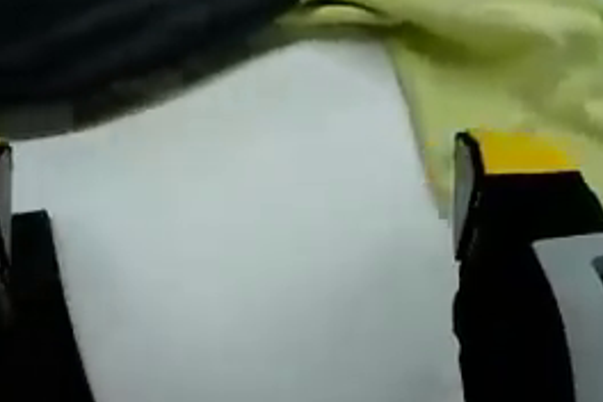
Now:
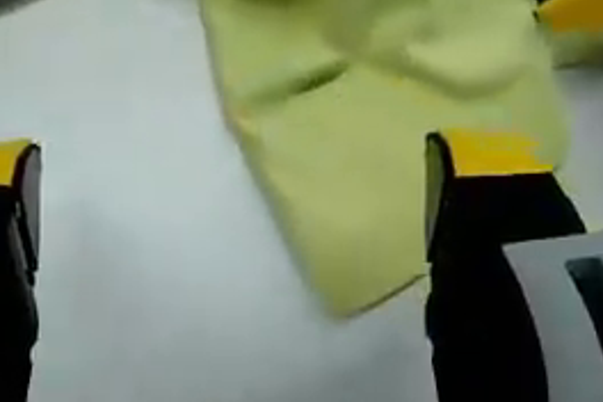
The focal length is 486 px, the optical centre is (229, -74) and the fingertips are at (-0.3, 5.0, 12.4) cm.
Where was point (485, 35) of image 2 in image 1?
out of view
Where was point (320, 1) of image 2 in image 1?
[514, 66]
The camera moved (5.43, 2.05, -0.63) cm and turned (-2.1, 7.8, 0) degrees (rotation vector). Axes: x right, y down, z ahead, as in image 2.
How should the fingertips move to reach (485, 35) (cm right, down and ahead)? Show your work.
Same point in image 1: out of view, so can't triangulate
Depth by eye ≈ 19.1 cm
Right of the camera ≈ 11.4 cm
Down from the camera ≈ 4.8 cm
From the fingertips = (right, down, depth) - fingertips = (11.4, 4.8, 19.1) - (-0.3, 5.0, 12.4) = (11.7, -0.2, 6.7) cm
Between the fingers? no
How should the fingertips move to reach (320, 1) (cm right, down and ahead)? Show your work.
Same point in image 1: (514, 66)
Lens distortion: too large to triangulate
Depth by eye ≈ 18.3 cm
Right of the camera = (x - centre x) · depth / focal length = (320 - 229) · 18.3 / 486 = 3.4 cm
Down from the camera = (y - centre y) · depth / focal length = (1 - (-74)) · 18.3 / 486 = 2.8 cm
From the fingertips = (right, down, depth) - fingertips = (3.4, 2.8, 18.3) - (-0.3, 5.0, 12.4) = (3.7, -2.2, 5.9) cm
Between the fingers? no
